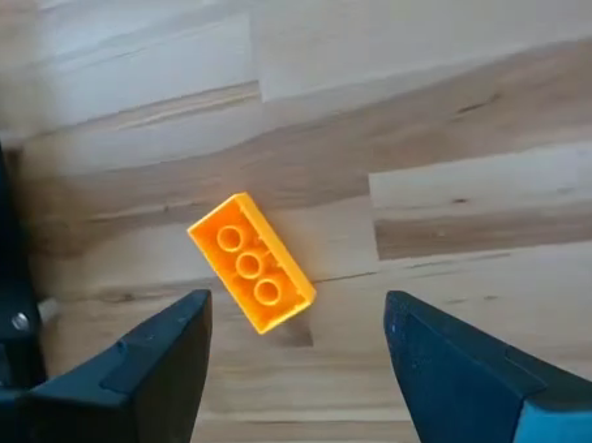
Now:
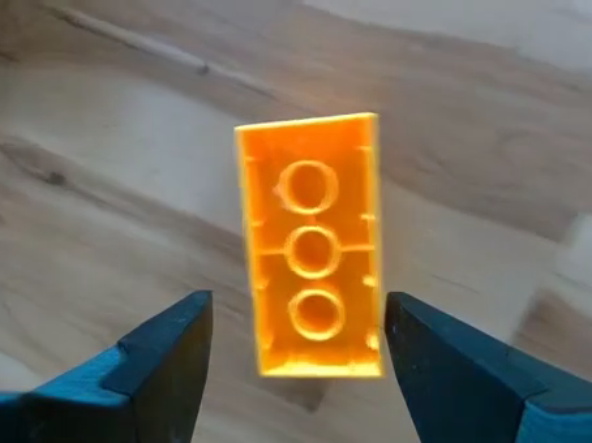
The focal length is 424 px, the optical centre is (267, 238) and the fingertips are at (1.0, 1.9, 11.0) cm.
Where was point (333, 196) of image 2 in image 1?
[242, 236]
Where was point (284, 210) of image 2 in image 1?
[227, 253]
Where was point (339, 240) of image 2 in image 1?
[257, 254]
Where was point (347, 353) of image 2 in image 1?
[291, 303]
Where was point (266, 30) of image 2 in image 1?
[183, 176]
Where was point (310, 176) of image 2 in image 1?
[230, 233]
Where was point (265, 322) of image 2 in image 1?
[244, 306]
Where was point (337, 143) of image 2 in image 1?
[232, 213]
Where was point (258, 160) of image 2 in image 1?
[203, 238]
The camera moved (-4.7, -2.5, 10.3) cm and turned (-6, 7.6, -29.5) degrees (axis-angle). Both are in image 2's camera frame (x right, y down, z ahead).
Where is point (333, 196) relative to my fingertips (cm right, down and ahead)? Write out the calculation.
Same point in image 1: (242, 236)
Lens distortion: small
Without the rotation = (242, 236) rotated by (6, -7.6, 29.5) degrees = (203, 166)
Disparity in x = 203 − 333 = -130 px
Pixels from centre = 203 − 267 = -64 px
Depth = (focal length × move right − pixels from centre × move ahead) ÷ disparity = (424 × (-4.7) − (-64) × 10.3) ÷ (-130) = (-1992.8 − (-659.2)) ÷ (-130) = -1333.6 ÷ (-130) = 10.3 cm
Right of the camera = (x − centre x) × depth ÷ focal length = (333 − 267) × 10.3 ÷ 424 = 1.6 cm
Down from the camera = (y − centre y) × depth ÷ focal length = (196 − 238) × 10.3 ÷ 424 = -1.0 cm
From the fingertips = (right, down, depth) − fingertips = (1.6, -1.0, 10.3) − (1.0, 1.9, 11.0) = (0.6, -2.9, -0.7) cm
Between the fingers? no
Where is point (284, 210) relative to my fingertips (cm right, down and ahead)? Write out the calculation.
Same point in image 1: (227, 253)
Lens distortion: small
Without the rotation = (227, 253) rotated by (6, -7.6, 29.5) degrees = (180, 174)
Disparity in x = 180 − 284 = -104 px
Pixels from centre = 180 − 267 = -87 px
Depth = (focal length × move right − pixels from centre × move ahead) ÷ disparity = (424 × (-4.7) − (-87) × 10.3) ÷ (-104) = (-1992.8 − (-896.1)) ÷ (-104) = -1096.7 ÷ (-104) = 10.5 cm
Right of the camera = (x − centre x) × depth ÷ focal length = (284 − 267) × 10.5 ÷ 424 = 0.4 cm
Down from the camera = (y − centre y) × depth ÷ focal length = (210 − 238) × 10.5 ÷ 424 = -0.7 cm
From the fingertips = (right, down, depth) − fingertips = (0.4, -0.7, 10.5) − (1.0, 1.9, 11.0) = (-0.6, -2.6, -0.5) cm
Between the fingers? no
